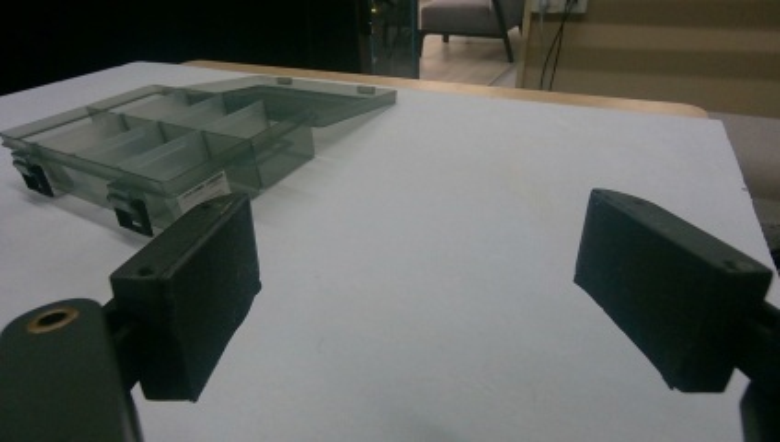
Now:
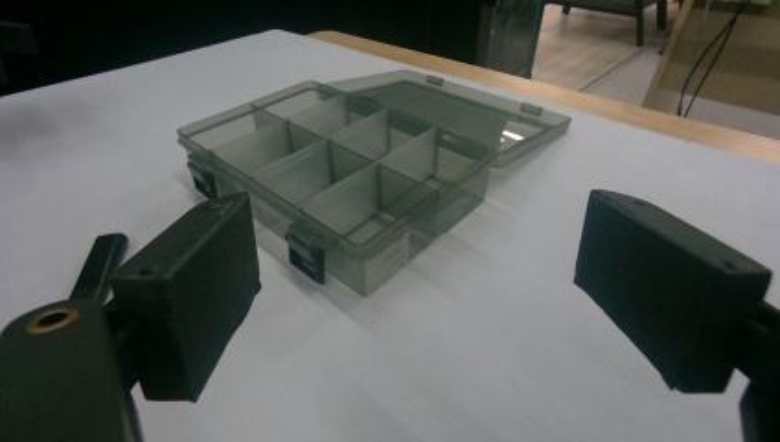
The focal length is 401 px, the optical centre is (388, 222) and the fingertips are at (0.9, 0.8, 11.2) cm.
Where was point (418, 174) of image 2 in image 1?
[243, 134]
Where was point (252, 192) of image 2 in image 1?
[77, 168]
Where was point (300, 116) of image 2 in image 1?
[136, 110]
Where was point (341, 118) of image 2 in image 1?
[184, 112]
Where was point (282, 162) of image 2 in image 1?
[109, 142]
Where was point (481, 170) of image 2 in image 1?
[299, 126]
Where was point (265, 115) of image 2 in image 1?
[102, 113]
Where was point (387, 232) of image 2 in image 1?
[197, 172]
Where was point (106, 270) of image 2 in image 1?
out of view
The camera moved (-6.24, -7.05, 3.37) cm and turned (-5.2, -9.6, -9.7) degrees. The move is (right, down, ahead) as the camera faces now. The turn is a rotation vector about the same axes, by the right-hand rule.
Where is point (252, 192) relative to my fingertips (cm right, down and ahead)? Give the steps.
Match in image 1: (77, 168)
Lens distortion: small
Corrected for the turn = (77, 168) rotated by (5.2, 9.6, 9.7) degrees = (183, 96)
Disparity in y = 96 - 192 = -96 px
Pixels from centre = 96 - 222 = -126 px
Depth = (focal length · move down - pixels from centre · move ahead) / disparity = (401 · (-7.05) - (-126) · 3.37) / (-96) = (-2827.05 - (-424.62)) / (-96) = -2402.43 / (-96) = 25.0 cm
Right of the camera = (x - centre x) · depth / focal length = (252 - 388) · 25.0 / 401 = -8.5 cm
Down from the camera = (y - centre y) · depth / focal length = (192 - 222) · 25.0 / 401 = -1.9 cm
Offset = (right, down, depth) - fingertips = (-8.5, -1.9, 25.0) - (0.9, 0.8, 11.2) = (-9.4, -2.7, 13.8) cm
If I closed now, would that point be between the fingertips? no
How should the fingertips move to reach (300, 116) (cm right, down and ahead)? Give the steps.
Match in image 1: (136, 110)
Lens distortion: small
Corrected for the turn = (136, 110) rotated by (5.2, 9.6, 9.7) degrees = (238, 47)
Disparity in y = 47 - 116 = -69 px
Pixels from centre = 47 - 222 = -175 px
Depth = (focal length · move down - pixels from centre · move ahead) / disparity = (401 · (-7.05) - (-175) · 3.37) / (-69) = (-2827.05 - (-589.75)) / (-69) = -2237.3 / (-69) = 32.4 cm
Right of the camera = (x - centre x) · depth / focal length = (300 - 388) · 32.4 / 401 = -7.1 cm
Down from the camera = (y - centre y) · depth / focal length = (116 - 222) · 32.4 / 401 = -8.6 cm
Offset = (right, down, depth) - fingertips = (-7.1, -8.6, 32.4) - (0.9, 0.8, 11.2) = (-8.0, -9.4, 21.2) cm
If I closed now, would that point be between the fingertips? no
